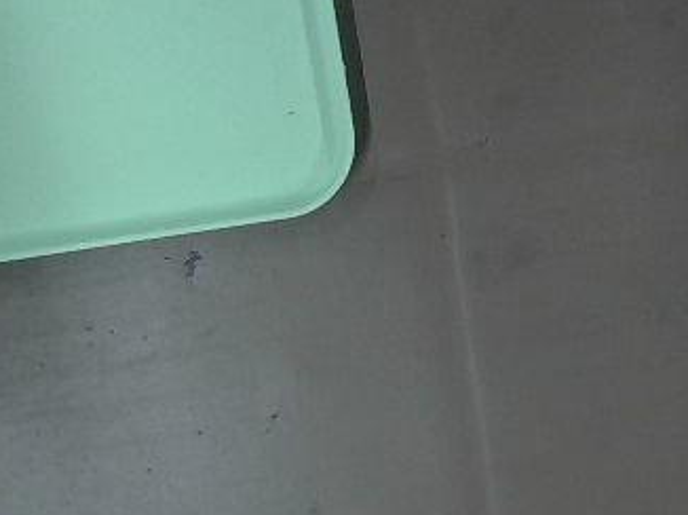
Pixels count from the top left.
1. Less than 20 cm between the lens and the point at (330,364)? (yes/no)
No
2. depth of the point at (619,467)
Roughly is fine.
47 cm
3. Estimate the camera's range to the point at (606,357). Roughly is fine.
46 cm
